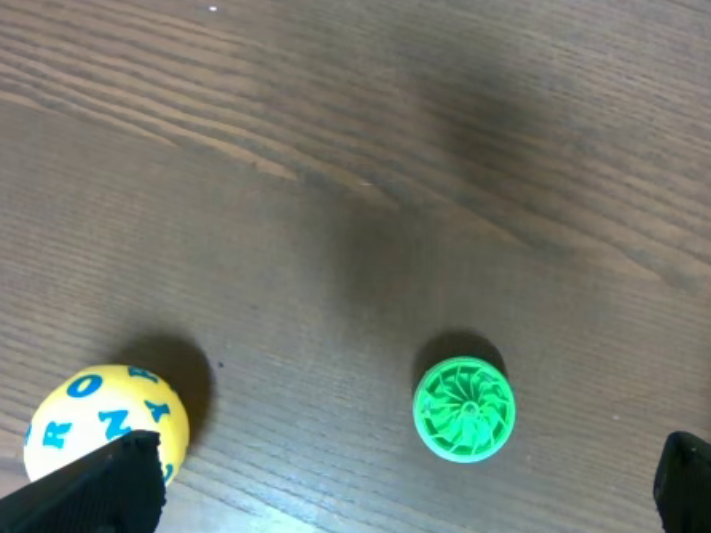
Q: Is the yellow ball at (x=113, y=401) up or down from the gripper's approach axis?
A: down
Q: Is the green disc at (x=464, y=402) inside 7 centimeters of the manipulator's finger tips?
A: no
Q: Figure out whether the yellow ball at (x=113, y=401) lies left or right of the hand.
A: left
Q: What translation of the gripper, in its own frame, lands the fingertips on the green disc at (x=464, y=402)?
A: right: 3.2 centimeters, down: 9.7 centimeters, forward: 13.3 centimeters
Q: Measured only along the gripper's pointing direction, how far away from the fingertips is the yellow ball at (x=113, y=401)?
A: 10.3 centimeters
